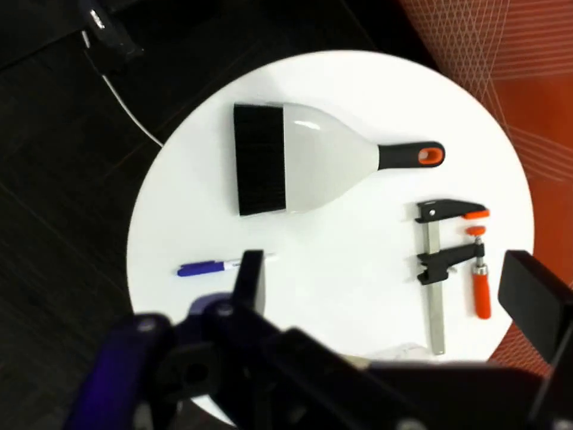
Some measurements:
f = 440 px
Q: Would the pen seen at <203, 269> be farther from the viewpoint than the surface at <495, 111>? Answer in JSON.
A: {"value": false}
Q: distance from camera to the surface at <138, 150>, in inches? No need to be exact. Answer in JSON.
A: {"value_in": 51}
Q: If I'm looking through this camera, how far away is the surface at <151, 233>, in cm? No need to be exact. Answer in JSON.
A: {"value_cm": 58}
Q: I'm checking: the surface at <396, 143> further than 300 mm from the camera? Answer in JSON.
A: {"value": true}
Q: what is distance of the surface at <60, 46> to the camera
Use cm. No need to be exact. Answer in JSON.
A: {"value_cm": 119}
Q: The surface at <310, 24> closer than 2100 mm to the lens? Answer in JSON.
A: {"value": true}
